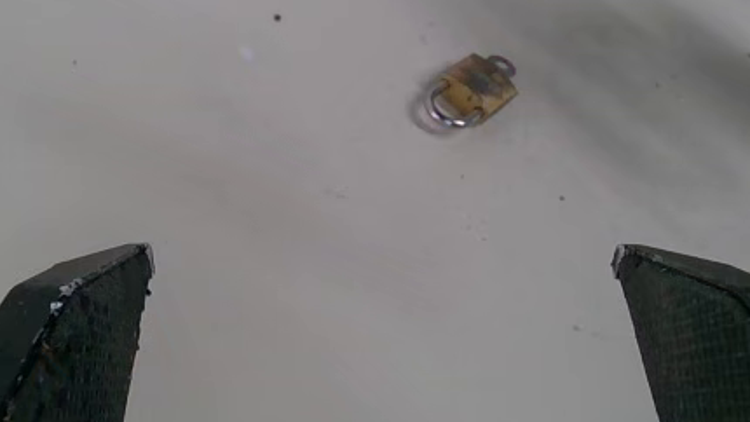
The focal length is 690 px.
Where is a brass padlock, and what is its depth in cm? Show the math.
Location: (473, 93)
Edges: (448, 67), (488, 120)
Span in pixels = sqrt((488 - 448)**2 + (120 - 67)**2) = 66 px
True span ~ 2.4 cm
Distance = focal length * true span / span in pixels = 690 * 2.4 / 66 = 25.1 cm
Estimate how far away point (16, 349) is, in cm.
6.6
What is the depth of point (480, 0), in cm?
27.8
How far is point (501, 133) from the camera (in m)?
0.24
